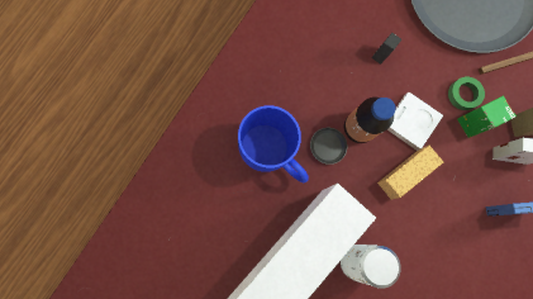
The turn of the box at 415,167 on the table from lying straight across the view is 38 deg.
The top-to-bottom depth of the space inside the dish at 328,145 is 1 cm.
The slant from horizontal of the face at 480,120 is 89 deg.
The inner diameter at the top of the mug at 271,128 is 8 cm.
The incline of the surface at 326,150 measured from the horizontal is 0 deg.
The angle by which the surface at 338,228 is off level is 0 deg.
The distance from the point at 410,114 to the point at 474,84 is 12 cm.
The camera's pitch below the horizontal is 81 deg.
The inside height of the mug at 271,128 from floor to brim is 10 cm.
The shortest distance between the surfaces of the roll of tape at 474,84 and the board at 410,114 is 3 cm.
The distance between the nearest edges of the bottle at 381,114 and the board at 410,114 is 1 cm.
